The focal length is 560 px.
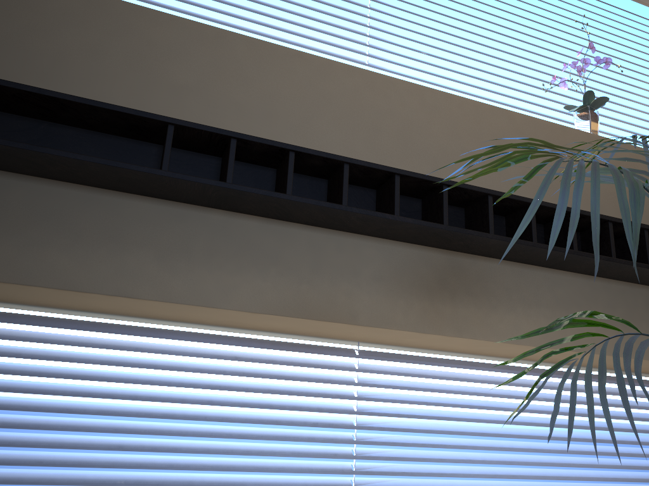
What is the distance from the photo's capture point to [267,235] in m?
2.10

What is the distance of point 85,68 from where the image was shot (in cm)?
202

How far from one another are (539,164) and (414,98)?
1759 mm

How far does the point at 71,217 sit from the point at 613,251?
2.18 m

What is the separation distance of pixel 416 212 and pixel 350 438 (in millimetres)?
989

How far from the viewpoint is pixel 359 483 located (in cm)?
234

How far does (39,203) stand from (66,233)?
5.2 inches

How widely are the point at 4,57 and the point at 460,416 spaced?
233 centimetres

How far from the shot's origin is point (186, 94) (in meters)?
2.13

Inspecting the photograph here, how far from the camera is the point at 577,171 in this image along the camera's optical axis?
0.86m

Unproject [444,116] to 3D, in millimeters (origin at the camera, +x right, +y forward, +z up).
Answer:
(547, 2561, 644)

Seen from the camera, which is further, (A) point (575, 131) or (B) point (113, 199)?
(A) point (575, 131)

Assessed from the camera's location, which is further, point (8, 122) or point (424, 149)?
point (424, 149)

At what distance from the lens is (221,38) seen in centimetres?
225

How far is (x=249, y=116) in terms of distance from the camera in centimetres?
220

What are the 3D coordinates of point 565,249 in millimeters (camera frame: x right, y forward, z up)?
(999, 2334, 37)

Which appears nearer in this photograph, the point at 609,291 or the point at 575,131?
the point at 609,291

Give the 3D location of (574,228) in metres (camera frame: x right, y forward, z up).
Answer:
(0.36, 0.81, 0.04)

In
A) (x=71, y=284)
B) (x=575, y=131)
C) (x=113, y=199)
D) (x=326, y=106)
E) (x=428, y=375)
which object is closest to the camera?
(x=71, y=284)

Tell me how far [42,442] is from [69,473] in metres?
0.15

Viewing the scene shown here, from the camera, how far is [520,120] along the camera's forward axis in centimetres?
273

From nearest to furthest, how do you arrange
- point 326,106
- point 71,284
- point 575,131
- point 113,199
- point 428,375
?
1. point 71,284
2. point 113,199
3. point 326,106
4. point 428,375
5. point 575,131

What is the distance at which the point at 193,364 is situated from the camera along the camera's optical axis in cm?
223
